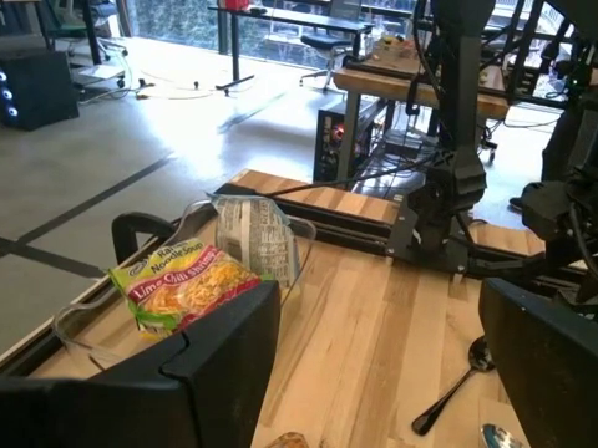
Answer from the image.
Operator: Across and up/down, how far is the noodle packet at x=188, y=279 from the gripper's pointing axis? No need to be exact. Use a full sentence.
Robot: It's 18 centimeters left and 14 centimeters down in the gripper's frame.
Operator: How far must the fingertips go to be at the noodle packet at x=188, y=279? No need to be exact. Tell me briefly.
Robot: 35 centimeters from the fingertips.
